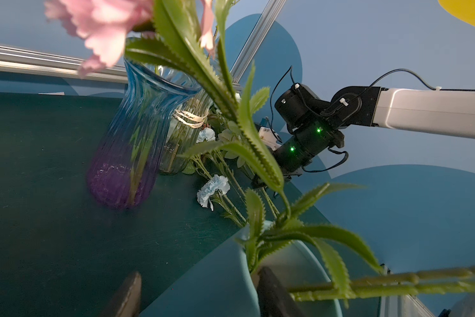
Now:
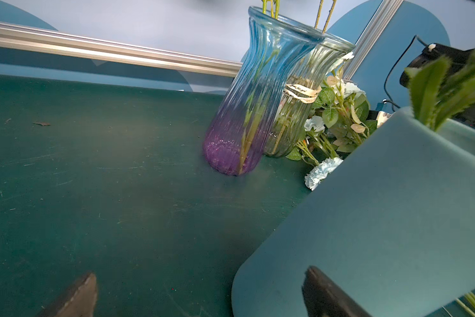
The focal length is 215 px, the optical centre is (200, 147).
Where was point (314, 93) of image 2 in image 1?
[202, 118]
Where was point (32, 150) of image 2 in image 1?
out of view
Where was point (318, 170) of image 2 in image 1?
[207, 190]
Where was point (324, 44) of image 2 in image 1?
hidden
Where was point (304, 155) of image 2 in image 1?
[197, 167]
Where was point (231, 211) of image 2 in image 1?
[121, 254]
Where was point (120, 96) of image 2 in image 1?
out of view
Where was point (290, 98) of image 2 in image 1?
[181, 122]
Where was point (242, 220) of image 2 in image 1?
[132, 263]
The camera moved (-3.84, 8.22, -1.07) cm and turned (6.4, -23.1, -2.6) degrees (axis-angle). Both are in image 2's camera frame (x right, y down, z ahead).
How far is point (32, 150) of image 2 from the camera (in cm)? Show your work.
In image 1: out of view, so can't triangulate
Depth by eye ≈ 28.9 cm
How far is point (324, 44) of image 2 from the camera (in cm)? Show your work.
In image 1: hidden, so can't triangulate
Depth by eye ≈ 31.6 cm
